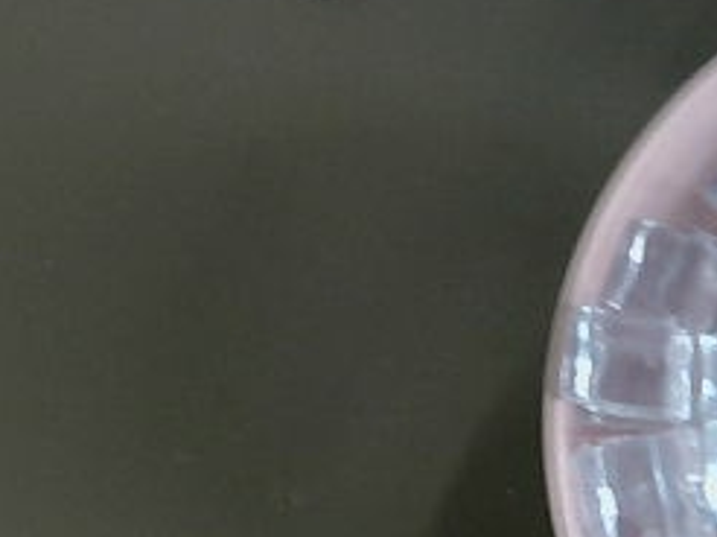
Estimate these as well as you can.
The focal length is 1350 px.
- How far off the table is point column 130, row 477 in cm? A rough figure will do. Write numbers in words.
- zero centimetres
